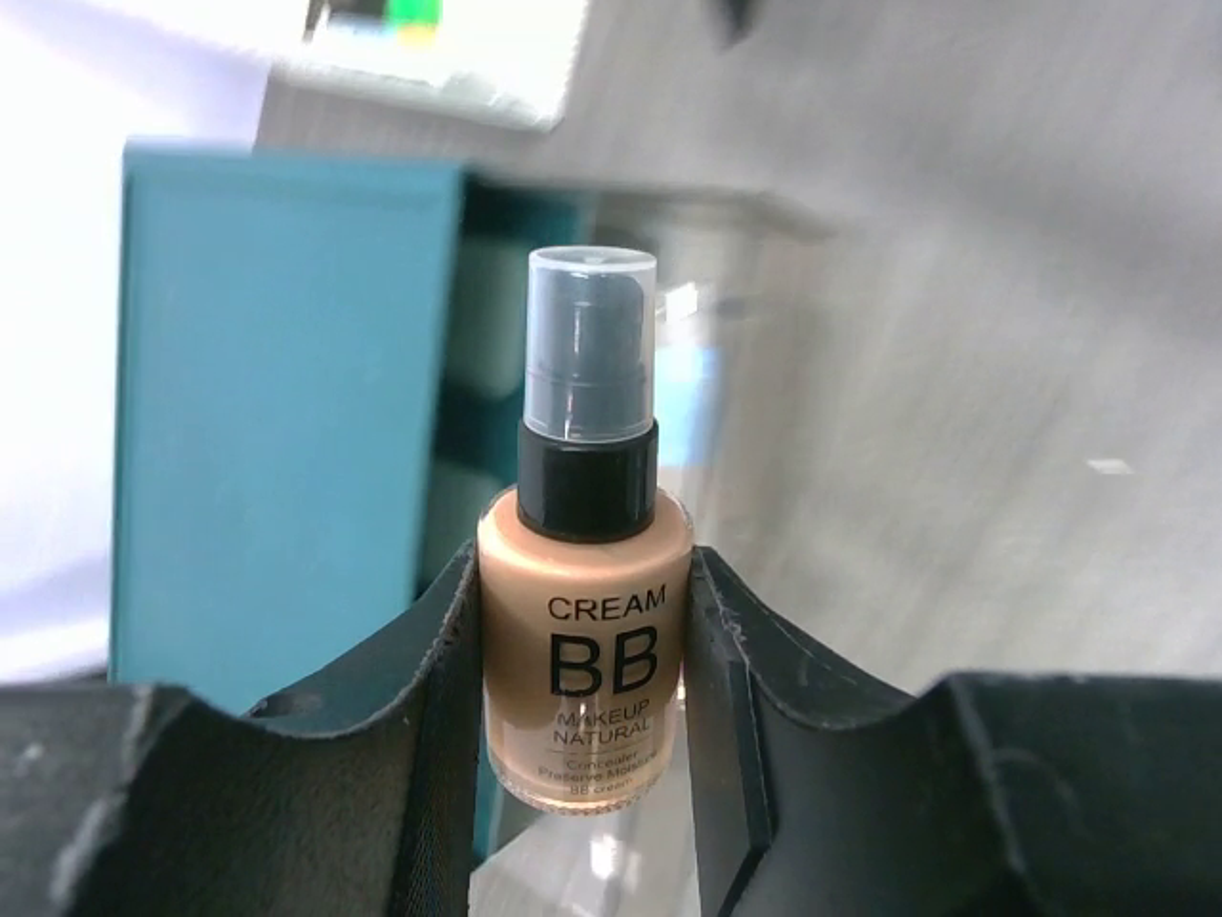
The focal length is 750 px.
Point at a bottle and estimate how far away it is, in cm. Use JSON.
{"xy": [583, 549], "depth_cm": 11.5}
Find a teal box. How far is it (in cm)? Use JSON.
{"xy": [325, 329], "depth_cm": 29.8}
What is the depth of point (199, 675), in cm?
37.7
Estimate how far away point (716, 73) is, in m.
0.366
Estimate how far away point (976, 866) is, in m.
0.041
